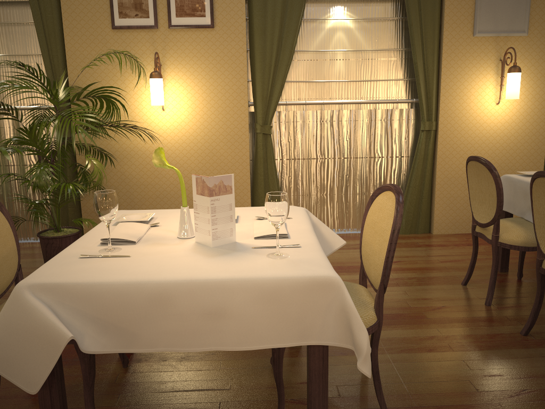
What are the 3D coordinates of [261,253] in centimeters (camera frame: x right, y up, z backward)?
(-4, -18, -173)

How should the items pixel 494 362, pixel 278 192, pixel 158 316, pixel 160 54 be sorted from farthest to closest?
1. pixel 160 54
2. pixel 494 362
3. pixel 278 192
4. pixel 158 316

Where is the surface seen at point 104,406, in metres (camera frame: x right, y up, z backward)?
(-0.74, -0.89, -2.08)

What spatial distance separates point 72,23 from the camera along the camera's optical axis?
426 cm

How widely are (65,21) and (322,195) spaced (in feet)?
9.52

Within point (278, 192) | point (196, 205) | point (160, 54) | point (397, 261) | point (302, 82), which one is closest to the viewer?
point (278, 192)

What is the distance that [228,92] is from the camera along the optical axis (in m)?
4.43

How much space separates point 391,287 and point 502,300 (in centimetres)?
72

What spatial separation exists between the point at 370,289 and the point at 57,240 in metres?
2.51

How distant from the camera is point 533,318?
8.54ft

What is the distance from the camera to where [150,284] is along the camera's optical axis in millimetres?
1481

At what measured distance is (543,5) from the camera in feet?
14.4

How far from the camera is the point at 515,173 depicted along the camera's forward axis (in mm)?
4699

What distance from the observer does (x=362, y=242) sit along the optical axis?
2.21 m

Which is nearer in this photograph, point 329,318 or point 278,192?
point 329,318

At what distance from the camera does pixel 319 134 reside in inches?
186

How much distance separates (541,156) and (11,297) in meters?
4.79

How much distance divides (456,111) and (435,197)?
0.86 m

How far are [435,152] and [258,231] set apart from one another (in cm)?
323

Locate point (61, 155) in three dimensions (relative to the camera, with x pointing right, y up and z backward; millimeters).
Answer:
(-1972, 455, -4410)

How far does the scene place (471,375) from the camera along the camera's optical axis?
7.46 feet

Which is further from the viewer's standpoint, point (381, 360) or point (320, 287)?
point (381, 360)

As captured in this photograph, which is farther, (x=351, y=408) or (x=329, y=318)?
(x=351, y=408)
